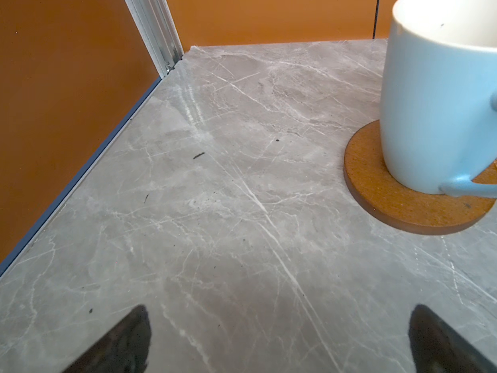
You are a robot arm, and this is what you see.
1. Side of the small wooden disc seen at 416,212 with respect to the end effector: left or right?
Right
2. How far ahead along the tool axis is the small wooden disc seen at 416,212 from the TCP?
3.5 in
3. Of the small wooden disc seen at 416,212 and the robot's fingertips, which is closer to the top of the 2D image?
The small wooden disc seen at 416,212
